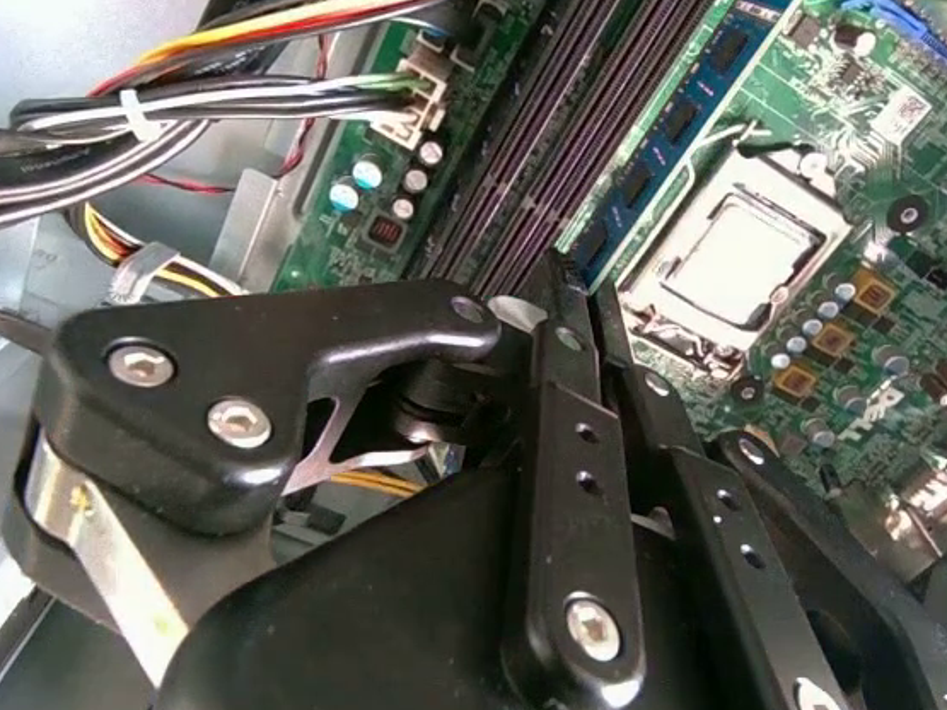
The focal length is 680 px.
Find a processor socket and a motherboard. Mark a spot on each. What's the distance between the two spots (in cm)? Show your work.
Processor socket: pixel (744, 246), depth: about 19.9 cm
Motherboard: pixel (816, 200), depth: about 19.2 cm
Gap across the image: about 2.2 cm
Depth gap = 19.9 - 19.2 = 0.7 cm
Total distance = sqrt(gap across the image^2 + depth gap^2) = sqrt(2.2^2 + 0.7^2) = 2.3 cm
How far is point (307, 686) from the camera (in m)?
0.056
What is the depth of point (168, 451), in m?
0.067
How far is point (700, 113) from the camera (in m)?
0.152
